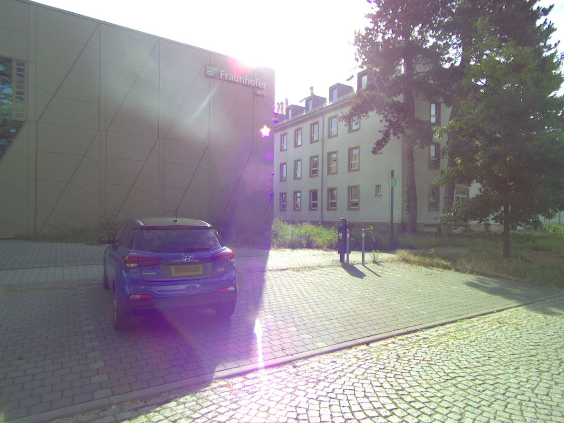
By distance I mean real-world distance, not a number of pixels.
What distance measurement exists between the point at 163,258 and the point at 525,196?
11082 mm

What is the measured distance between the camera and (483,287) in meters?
8.02

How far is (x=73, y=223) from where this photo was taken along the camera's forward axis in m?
15.5

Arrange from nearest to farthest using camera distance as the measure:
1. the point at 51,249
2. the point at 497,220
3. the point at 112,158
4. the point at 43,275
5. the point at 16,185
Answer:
the point at 43,275, the point at 51,249, the point at 497,220, the point at 16,185, the point at 112,158

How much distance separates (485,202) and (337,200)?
22210 millimetres

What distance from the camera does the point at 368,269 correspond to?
32.2 ft

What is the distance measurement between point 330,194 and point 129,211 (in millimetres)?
23244

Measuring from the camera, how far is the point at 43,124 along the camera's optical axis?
48.8ft

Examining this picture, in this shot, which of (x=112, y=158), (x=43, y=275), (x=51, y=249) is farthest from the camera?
(x=112, y=158)

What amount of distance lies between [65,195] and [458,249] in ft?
55.8

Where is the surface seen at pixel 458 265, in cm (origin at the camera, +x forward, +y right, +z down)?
(1083, 540, 159)

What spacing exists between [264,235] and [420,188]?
18099 mm

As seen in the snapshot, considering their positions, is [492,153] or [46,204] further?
[46,204]

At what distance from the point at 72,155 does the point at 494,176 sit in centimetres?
1707

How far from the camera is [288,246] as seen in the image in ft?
46.6

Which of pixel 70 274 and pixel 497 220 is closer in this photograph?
pixel 70 274

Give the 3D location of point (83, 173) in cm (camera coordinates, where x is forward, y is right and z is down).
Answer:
(1572, -919, -170)

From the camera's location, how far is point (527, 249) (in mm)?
13618

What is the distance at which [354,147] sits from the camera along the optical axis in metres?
34.1

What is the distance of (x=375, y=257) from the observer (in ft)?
39.3

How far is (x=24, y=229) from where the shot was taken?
1448 cm

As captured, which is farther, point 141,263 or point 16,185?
point 16,185

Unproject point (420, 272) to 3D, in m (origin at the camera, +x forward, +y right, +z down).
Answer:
(9.61, 3.78, 1.60)
